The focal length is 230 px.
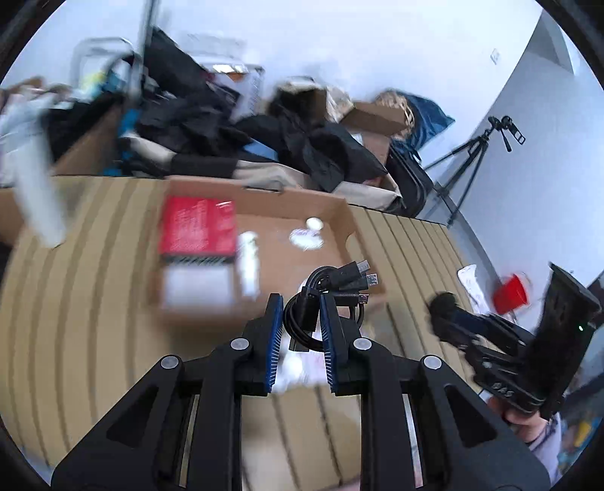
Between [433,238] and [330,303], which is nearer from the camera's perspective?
[330,303]

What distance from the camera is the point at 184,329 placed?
0.25 m

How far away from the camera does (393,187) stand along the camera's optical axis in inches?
26.55

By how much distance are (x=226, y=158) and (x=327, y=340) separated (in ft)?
1.54

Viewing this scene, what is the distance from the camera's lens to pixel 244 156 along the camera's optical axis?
0.58m

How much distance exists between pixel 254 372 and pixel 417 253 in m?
0.57

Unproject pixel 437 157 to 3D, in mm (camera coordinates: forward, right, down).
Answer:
(1155, 827, -499)

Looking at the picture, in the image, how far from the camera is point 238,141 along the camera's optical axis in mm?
522

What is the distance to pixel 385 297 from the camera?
30.8cm

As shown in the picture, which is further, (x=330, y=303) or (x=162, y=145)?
(x=162, y=145)

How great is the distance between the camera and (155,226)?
31.8cm

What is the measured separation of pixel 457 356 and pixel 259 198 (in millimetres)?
522

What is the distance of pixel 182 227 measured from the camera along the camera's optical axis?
29.2cm

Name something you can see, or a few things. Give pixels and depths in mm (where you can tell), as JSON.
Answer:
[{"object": "open cardboard box", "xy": [342, 212], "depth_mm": 430}, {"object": "tripod", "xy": [472, 159], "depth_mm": 901}, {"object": "white bottle", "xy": [36, 189]}, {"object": "red book", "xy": [198, 227], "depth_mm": 303}, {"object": "white tube", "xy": [249, 261], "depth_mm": 315}]

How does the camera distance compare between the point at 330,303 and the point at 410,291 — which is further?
the point at 410,291

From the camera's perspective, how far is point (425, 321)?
407mm

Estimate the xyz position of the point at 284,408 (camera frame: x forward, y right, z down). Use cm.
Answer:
(23.2, -1.9, 20.6)

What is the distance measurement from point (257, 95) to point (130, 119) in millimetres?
463
